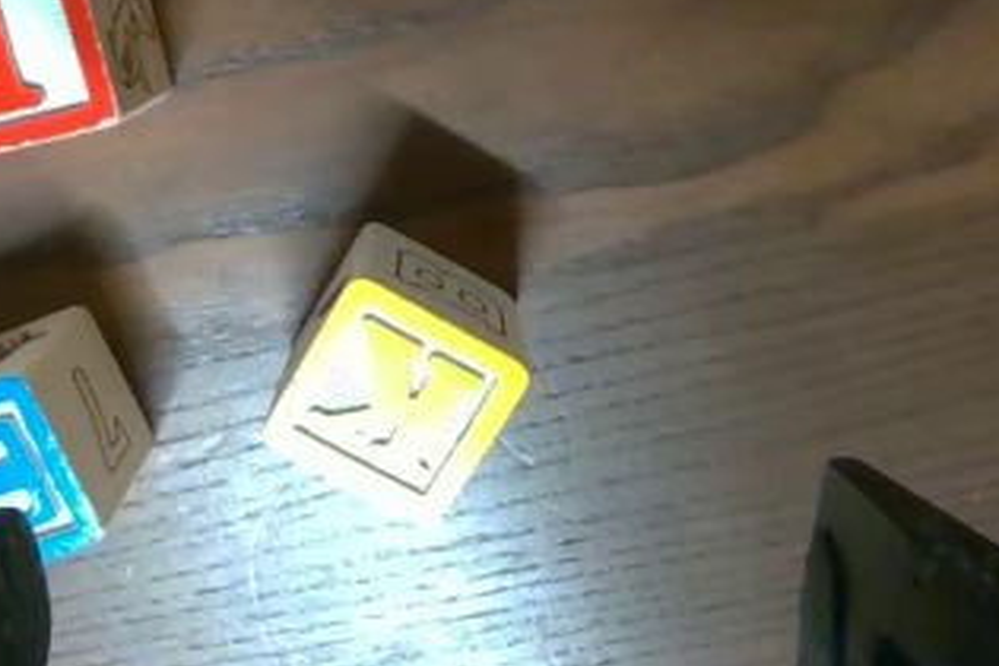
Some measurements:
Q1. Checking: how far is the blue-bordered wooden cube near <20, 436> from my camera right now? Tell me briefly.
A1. About 15.5 cm from the camera.

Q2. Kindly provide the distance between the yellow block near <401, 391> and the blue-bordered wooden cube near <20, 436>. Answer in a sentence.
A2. It's about 5.8 cm.

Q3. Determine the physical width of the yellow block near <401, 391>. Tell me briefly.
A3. Somewhere near 3.1 cm.

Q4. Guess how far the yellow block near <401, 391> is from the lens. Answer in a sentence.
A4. The camera is 15.1 cm from the yellow block near <401, 391>.

